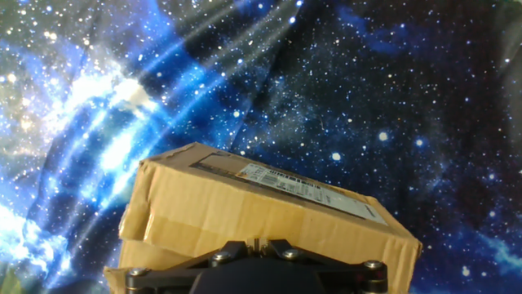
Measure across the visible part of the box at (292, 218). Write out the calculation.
Physical size ≈ 21.6 cm
Edges: (123, 217), (394, 219)
Size in the image = √((394 − 123)² + (219 − 217)²) = 271 px
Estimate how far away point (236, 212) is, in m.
0.27
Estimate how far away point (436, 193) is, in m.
0.39
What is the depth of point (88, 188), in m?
0.42
